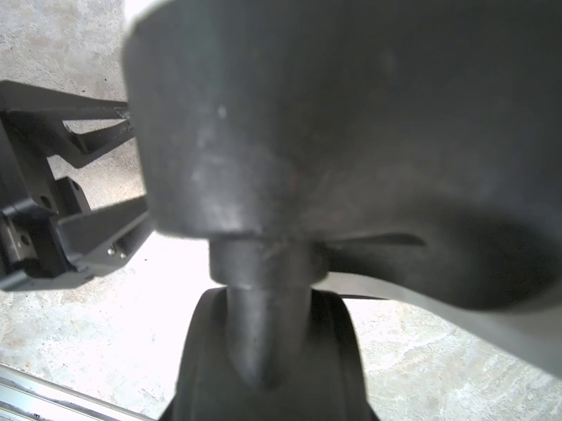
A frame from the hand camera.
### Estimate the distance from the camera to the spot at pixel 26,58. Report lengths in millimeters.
~250 millimetres.

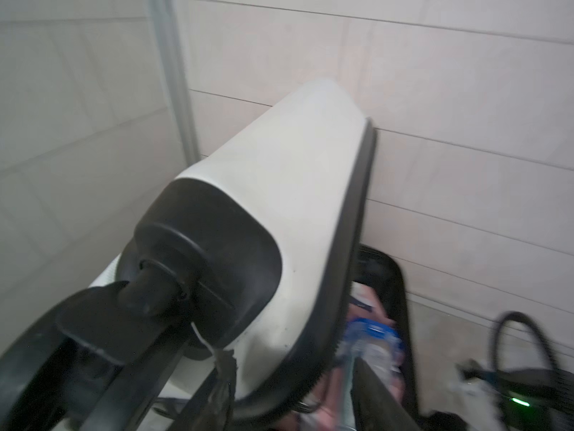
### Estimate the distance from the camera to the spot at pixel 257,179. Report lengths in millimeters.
~144 millimetres.

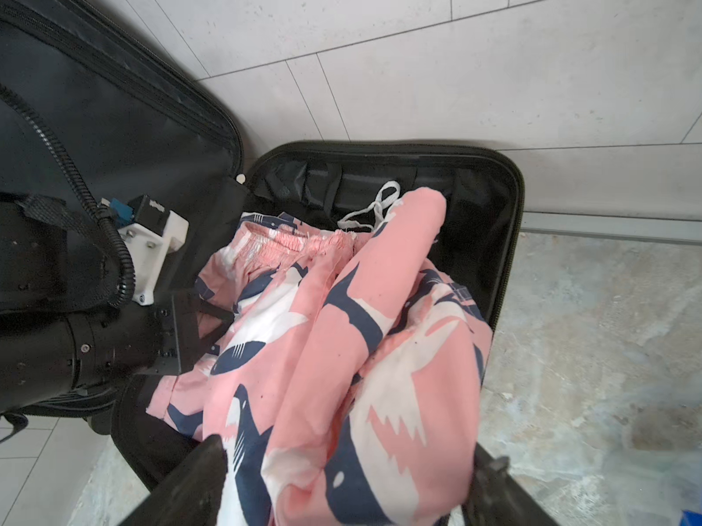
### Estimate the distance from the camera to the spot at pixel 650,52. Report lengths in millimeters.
~221 millimetres.

